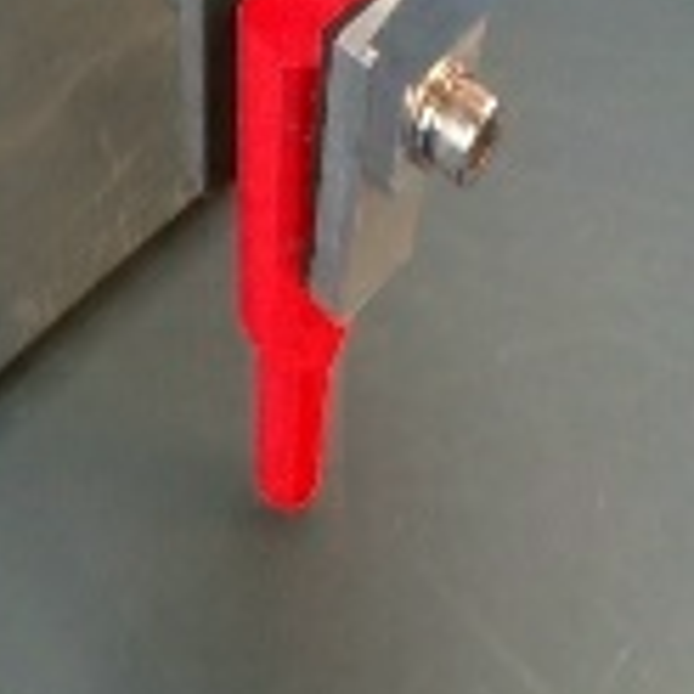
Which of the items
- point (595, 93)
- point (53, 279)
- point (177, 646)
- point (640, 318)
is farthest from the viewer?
point (595, 93)

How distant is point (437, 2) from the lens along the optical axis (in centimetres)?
11.4

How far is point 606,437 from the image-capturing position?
0.230 metres

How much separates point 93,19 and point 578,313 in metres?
0.143

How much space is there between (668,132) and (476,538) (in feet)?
0.431

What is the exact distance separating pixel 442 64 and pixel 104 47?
13.5 centimetres

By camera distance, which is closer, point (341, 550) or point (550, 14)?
point (341, 550)

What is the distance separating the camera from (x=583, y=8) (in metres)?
0.317

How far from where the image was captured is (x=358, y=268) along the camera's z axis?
146mm

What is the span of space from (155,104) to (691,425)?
0.502 ft

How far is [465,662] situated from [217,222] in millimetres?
117

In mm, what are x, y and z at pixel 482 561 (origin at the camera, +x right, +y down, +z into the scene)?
(31, 37, 210)

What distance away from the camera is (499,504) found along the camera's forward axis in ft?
0.714

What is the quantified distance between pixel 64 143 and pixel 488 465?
0.406ft

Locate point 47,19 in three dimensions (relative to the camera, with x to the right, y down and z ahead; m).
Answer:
(-0.077, -0.063, 0.221)

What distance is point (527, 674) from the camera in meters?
0.197

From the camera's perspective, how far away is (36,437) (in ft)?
0.709

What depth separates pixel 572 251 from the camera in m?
0.260

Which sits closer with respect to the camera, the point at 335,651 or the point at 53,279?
the point at 335,651

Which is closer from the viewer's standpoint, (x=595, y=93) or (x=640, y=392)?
(x=640, y=392)

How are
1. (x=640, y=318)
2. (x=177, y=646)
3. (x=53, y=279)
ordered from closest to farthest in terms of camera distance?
1. (x=177, y=646)
2. (x=53, y=279)
3. (x=640, y=318)

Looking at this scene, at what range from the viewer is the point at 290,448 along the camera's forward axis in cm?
19.7

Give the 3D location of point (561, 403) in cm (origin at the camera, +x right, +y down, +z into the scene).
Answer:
(5.4, 1.1, 23.3)
